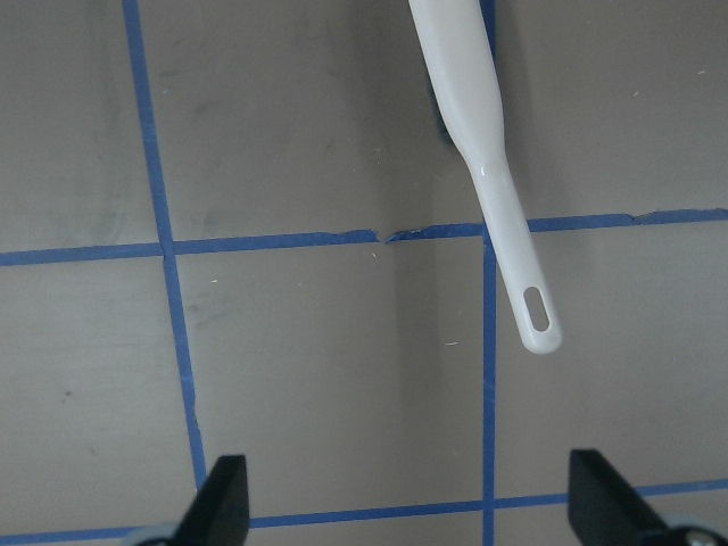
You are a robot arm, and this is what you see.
[request] side-to-side offset of the white brush from fingertips
Answer in mm. No need to be exact.
[reply] 37 mm to the right
[request] Give the along-axis distance from the fingertip plane to the white brush. Answer in mm. No need to be exact.
[reply] 165 mm
[request] How far up or down in the gripper frame must the TCP shift to be aligned with the white brush (mm)? No need to be exact.
[reply] 187 mm up
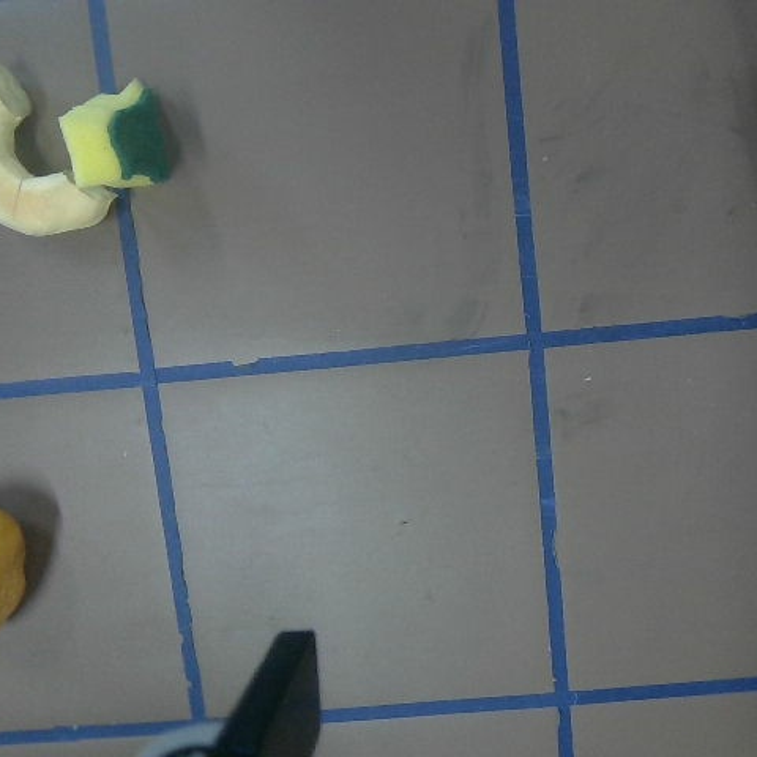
[request] side-to-side offset of the sponge from fingertips
Answer in mm. No need to be exact.
[reply] 212 mm to the left
[request] Give the along-axis distance from the fingertip plane to the sponge. Answer in mm. No need to be exact.
[reply] 249 mm
[request] How far up or down in the gripper frame must the TCP shift to be aligned with the sponge (mm)? No need to be exact.
[reply] 168 mm up
